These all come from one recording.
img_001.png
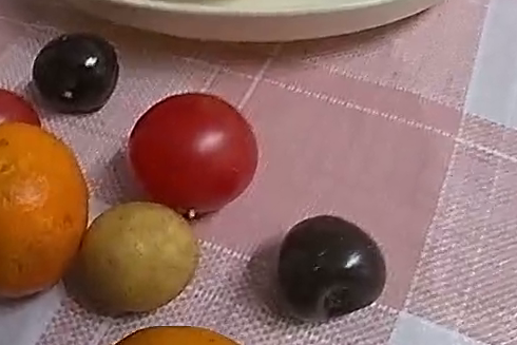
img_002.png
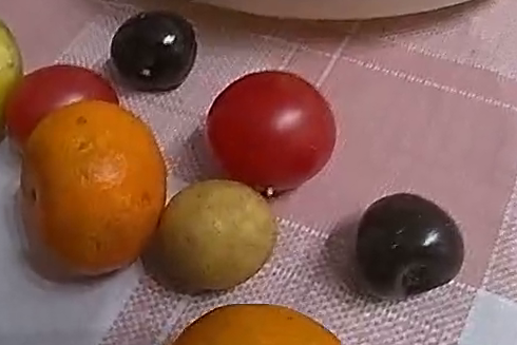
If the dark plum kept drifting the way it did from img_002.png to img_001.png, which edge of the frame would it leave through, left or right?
Left
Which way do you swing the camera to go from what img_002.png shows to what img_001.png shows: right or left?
Right
